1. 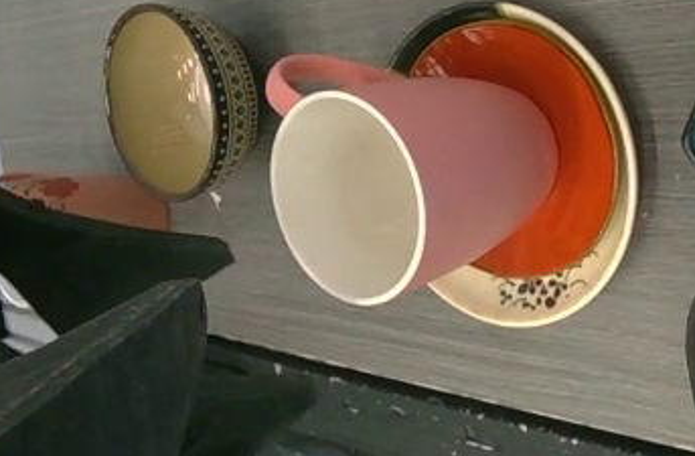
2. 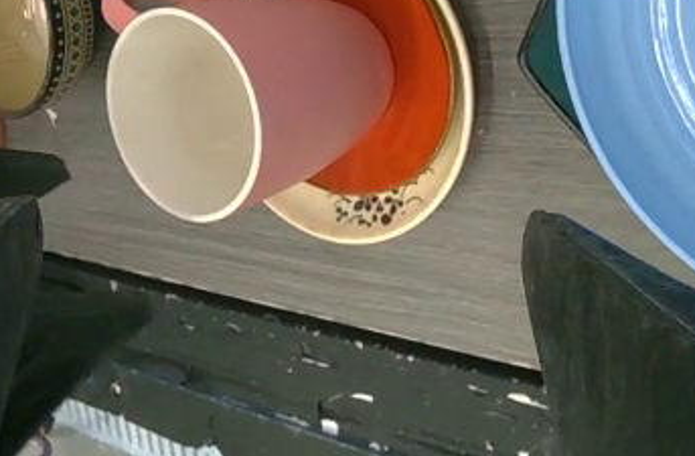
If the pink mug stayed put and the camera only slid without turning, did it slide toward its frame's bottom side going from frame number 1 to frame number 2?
yes
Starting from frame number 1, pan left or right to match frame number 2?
right
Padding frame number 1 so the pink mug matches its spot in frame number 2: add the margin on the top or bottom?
bottom
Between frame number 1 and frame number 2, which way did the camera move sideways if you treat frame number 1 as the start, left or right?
right
